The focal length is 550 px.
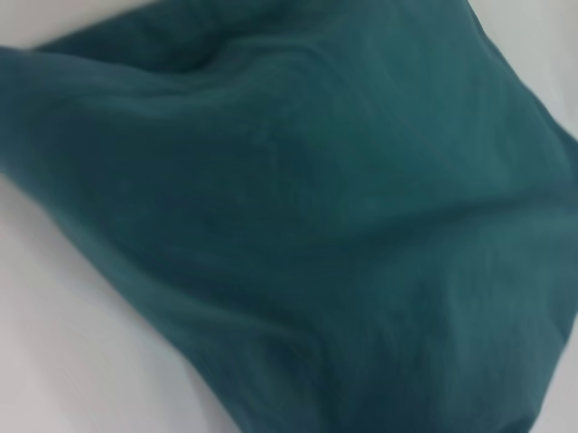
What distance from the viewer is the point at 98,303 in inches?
7.06

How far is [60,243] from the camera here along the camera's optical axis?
176 mm

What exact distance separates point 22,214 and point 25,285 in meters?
0.022

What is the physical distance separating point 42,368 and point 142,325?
0.108 feet

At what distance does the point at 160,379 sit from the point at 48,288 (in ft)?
0.157

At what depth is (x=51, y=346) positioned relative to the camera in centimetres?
16.9

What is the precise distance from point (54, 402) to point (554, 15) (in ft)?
1.407

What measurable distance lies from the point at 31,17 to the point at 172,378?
5.10 inches

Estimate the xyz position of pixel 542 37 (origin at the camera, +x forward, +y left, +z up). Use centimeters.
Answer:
(40.1, -18.7, 13.2)

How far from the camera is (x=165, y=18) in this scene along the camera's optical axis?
0.701 ft

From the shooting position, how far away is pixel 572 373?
0.339 metres

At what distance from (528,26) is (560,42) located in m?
0.044

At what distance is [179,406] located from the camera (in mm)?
189

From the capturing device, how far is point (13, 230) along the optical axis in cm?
16.9

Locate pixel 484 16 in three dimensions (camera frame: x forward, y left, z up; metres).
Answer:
(0.355, -0.129, 0.130)

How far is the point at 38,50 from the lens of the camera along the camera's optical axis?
0.183 meters

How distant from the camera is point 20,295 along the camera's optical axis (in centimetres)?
16.7

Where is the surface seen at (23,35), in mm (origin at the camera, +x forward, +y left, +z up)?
(180, 84, 60)
